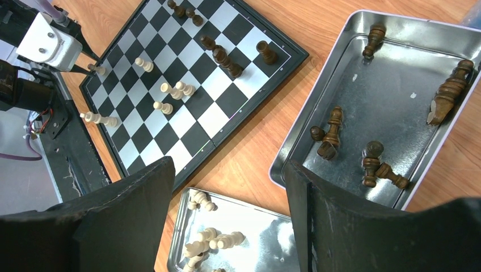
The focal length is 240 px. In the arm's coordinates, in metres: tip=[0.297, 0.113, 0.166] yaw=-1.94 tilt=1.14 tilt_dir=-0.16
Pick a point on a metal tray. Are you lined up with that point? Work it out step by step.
Metal tray: at (383, 89)
Spot straight below the gripper: (276, 173)
Error right in the picture ≈ 0.108 m
Error up in the picture ≈ 0.088 m
Picture right, in the arm's axes = (cos(yaw), sin(yaw)) = (cos(-1.94), sin(-1.94)) = (-0.361, -0.933)
Picture up, in the arm's axes = (-sin(yaw), cos(yaw)) = (0.933, -0.361)
Move = error right * picture right + error up * picture up = 0.108 * (-0.361, -0.933) + 0.088 * (0.933, -0.361) = (0.043, -0.133) m
New position = tip + move = (0.297, 0.113) + (0.043, -0.133) = (0.340, -0.020) m
Distance to move = sqrt(0.043^2 + (-0.133)^2) = 0.140 m
Lined up (within 0.02 m)? 0.140 >= 0.02, so no
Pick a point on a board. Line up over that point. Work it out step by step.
Board: at (182, 135)
Spot straight below the gripper: (276, 173)
Error right in the picture ≈ -0.140 m
Error up in the picture ≈ 0.057 m
Picture right, in the arm's axes = (cos(yaw), sin(yaw)) = (cos(-1.94), sin(-1.94)) = (-0.361, -0.933)
Picture up, in the arm's axes = (-sin(yaw), cos(yaw)) = (0.933, -0.361)
Move = error right * picture right + error up * picture up = -0.140 * (-0.361, -0.933) + 0.057 * (0.933, -0.361) = (0.104, 0.110) m
New position = tip + move = (0.297, 0.113) + (0.104, 0.110) = (0.401, 0.223) m
Distance to move = sqrt(0.104^2 + 0.110^2) = 0.151 m
Already lined up (within 0.02 m)? 0.151 >= 0.02, so no
